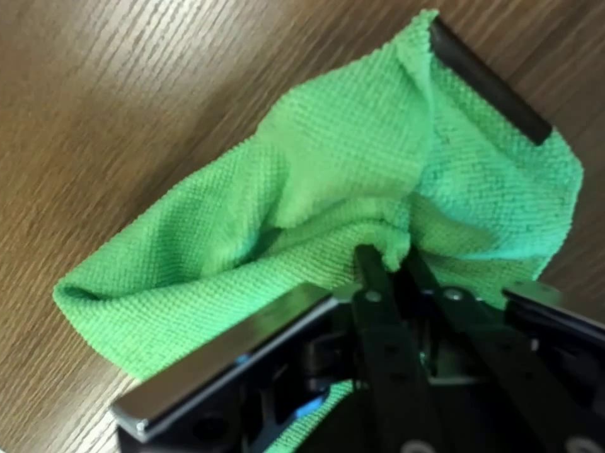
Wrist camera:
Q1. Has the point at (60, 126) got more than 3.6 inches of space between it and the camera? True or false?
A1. True

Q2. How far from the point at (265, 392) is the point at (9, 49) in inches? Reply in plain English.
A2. About 6.3 inches.

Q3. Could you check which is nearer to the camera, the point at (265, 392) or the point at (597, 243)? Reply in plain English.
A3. The point at (265, 392) is the nearer one.

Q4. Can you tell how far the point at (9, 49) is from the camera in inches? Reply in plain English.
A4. Close to 6.8 inches.

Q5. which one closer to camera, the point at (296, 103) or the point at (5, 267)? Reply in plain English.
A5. The nearer one is the point at (296, 103).

